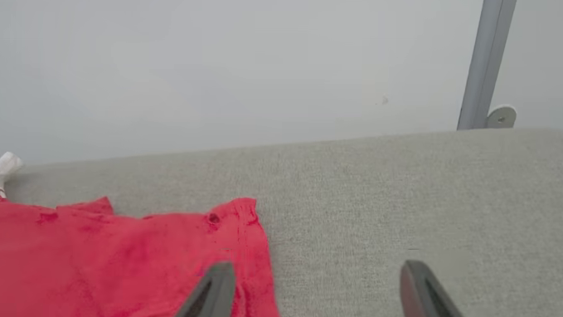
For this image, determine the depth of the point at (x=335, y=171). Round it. The point at (x=335, y=171) sits about 14 inches away.
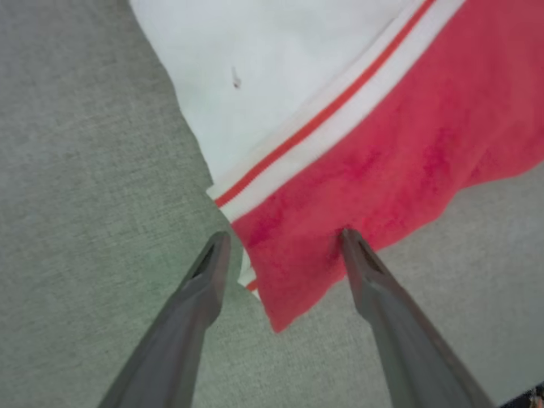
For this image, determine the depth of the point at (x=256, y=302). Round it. The point at (x=256, y=302) sits about 5 inches away.
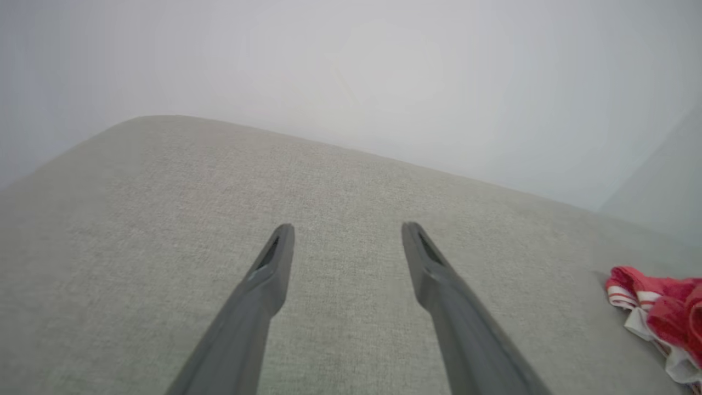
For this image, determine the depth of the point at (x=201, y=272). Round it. The point at (x=201, y=272) sits about 7 inches away.
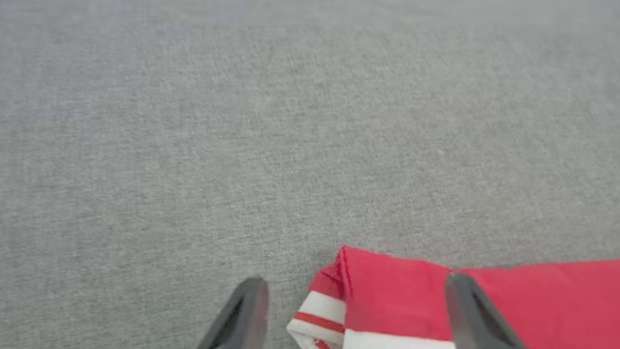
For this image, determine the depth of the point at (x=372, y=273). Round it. The point at (x=372, y=273) sits about 7 inches away.
